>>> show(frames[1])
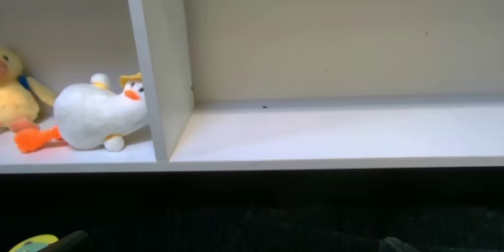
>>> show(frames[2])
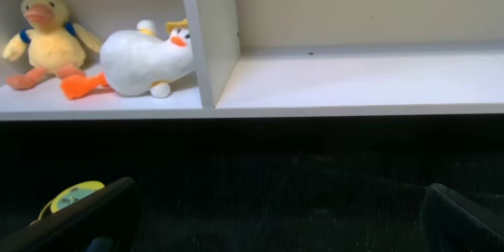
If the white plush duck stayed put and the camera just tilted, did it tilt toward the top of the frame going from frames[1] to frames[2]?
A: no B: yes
A
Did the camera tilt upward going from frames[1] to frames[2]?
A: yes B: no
B
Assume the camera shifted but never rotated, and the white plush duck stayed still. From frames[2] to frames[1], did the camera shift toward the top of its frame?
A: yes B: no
A
